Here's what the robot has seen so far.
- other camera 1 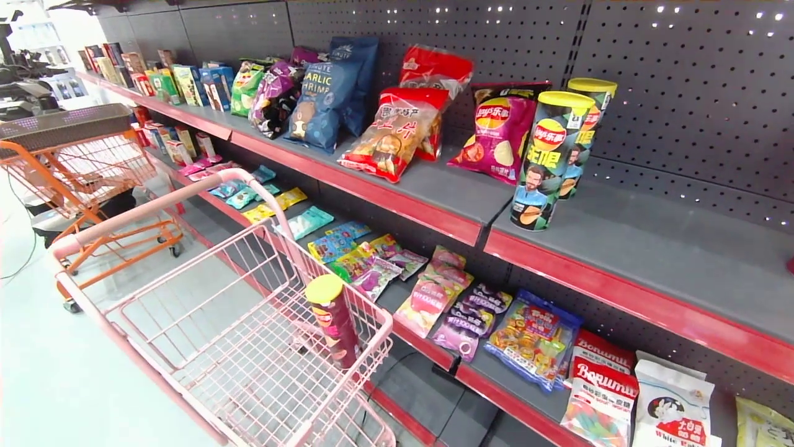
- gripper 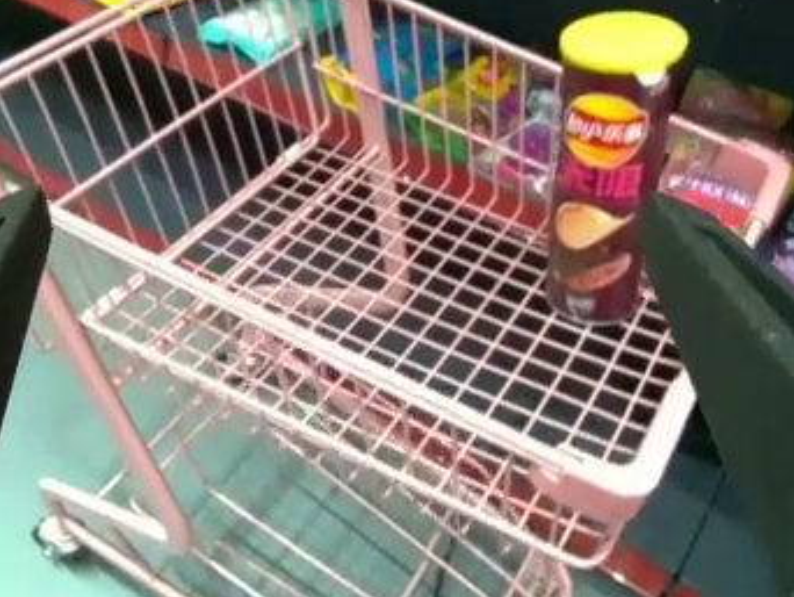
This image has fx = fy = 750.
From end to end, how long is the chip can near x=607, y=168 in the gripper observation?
206 millimeters.
